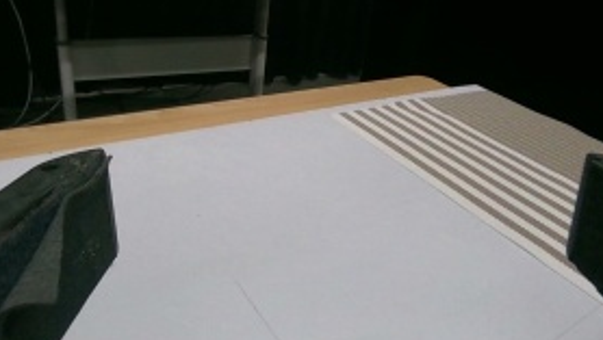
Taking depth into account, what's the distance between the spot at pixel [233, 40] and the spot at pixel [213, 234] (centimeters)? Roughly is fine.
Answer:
The distance is about 163 centimeters.
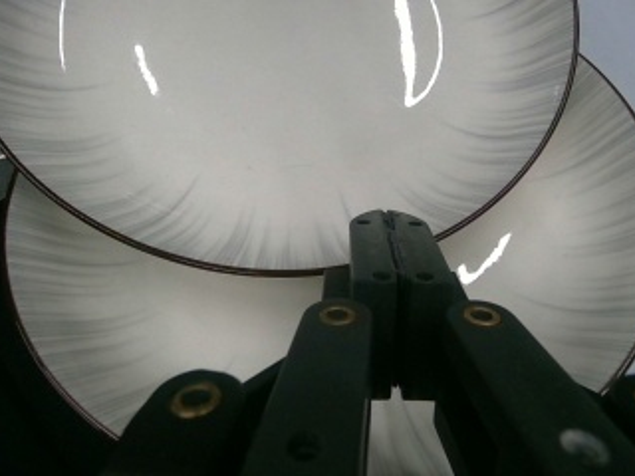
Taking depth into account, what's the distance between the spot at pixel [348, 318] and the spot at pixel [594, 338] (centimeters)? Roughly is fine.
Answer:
The distance is about 7 centimeters.
